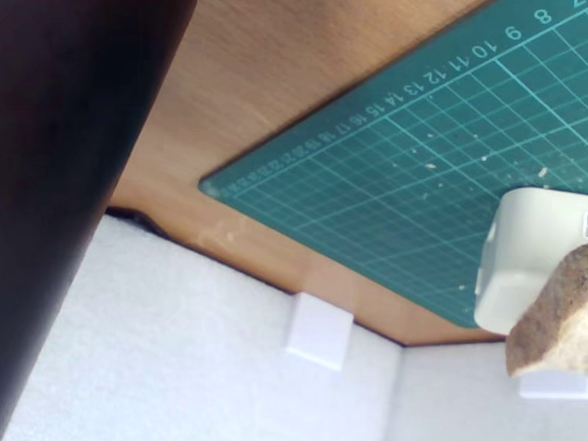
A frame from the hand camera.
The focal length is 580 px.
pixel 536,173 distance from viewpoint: 323 mm
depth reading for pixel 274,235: 516 mm
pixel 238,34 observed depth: 300 mm
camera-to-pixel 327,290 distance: 613 mm
